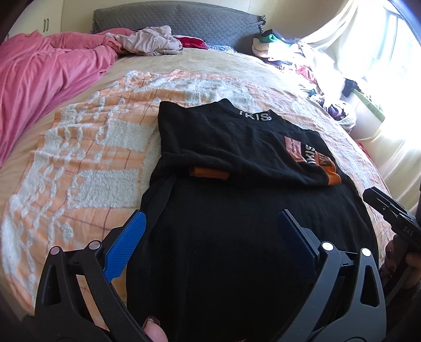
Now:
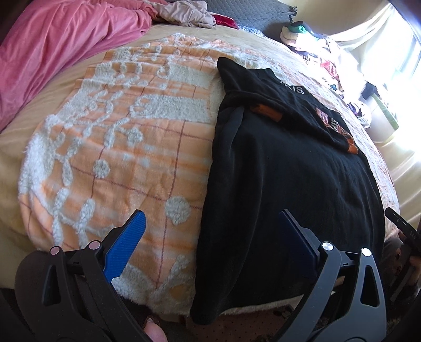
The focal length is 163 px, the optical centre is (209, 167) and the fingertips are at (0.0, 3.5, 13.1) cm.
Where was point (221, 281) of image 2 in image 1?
out of view
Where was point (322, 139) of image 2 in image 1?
[289, 186]
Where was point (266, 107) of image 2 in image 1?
[204, 170]
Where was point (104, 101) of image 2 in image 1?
[50, 181]
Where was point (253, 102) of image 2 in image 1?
[187, 166]
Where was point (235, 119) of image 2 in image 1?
[159, 201]
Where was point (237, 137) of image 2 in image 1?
[156, 231]
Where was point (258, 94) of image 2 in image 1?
[194, 154]
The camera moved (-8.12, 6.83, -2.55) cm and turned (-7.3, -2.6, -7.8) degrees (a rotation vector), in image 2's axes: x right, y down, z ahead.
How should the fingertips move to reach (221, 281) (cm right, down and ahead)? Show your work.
In image 1: out of view, so can't triangulate
Depth ~ 11.0 cm
Right of the camera ~ 1.0 cm
Down from the camera ~ 9.3 cm
Offset = (right, down, depth) - fingertips = (1.0, 9.3, 11.0) - (0.0, 3.5, 13.1) = (1.0, 5.8, -2.1) cm
Would closing now pinch that exact spot? no
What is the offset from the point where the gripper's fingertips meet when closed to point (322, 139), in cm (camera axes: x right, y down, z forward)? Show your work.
In image 1: (289, 186)
Lens distortion: too large to triangulate
Depth ~ 24.0 cm
Right of the camera ~ 20.6 cm
Down from the camera ~ -5.2 cm
Offset = (right, down, depth) - fingertips = (20.6, -5.2, 24.0) - (0.0, 3.5, 13.1) = (20.6, -8.7, 10.9) cm
Would closing now pinch that exact spot? no
